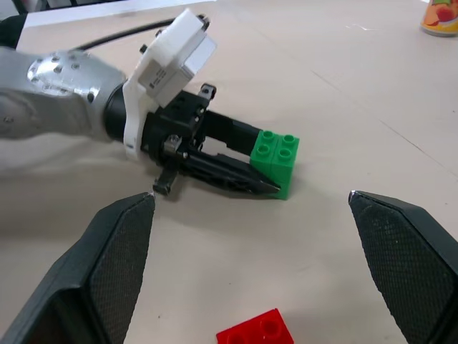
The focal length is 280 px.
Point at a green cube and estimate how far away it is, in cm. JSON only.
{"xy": [275, 161], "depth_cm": 20.7}
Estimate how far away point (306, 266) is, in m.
0.173
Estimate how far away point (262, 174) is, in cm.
21.4
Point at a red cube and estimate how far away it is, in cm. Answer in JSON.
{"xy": [255, 331], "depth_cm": 12.4}
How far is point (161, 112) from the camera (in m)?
0.203
